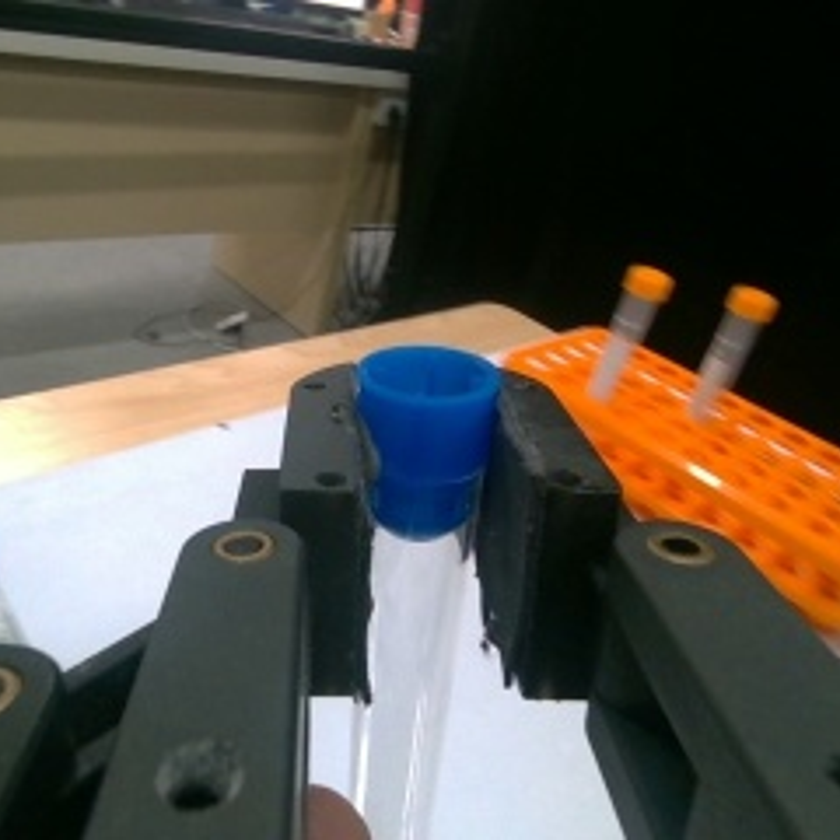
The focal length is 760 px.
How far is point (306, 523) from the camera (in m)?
0.08
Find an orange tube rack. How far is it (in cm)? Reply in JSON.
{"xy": [834, 526], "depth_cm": 38.4}
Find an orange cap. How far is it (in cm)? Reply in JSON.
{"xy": [649, 281], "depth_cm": 41.1}
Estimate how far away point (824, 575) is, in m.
0.39
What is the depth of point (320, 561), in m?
0.08
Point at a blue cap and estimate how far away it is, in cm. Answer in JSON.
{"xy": [425, 495], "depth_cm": 10.1}
